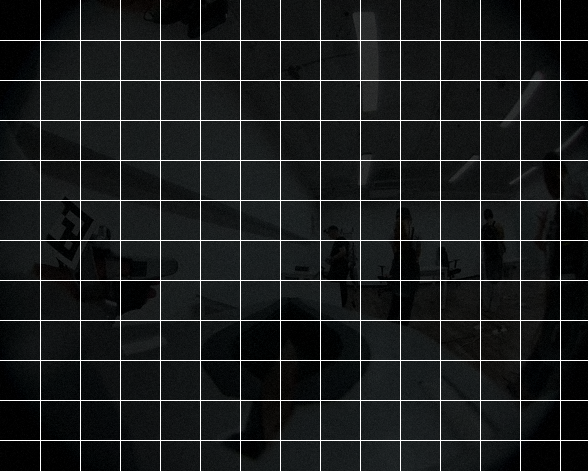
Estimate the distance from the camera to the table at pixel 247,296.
Roughly 92 centimeters.

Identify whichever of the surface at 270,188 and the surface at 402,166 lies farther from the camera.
The surface at 402,166.

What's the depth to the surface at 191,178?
Roughly 81 centimeters.

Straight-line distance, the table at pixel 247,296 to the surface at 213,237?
Roughly 59 centimeters.

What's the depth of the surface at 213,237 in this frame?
Roughly 112 centimeters.

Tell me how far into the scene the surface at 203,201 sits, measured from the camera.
Roughly 103 centimeters.

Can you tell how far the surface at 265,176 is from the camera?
Roughly 172 centimeters.

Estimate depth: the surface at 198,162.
Roughly 86 centimeters.

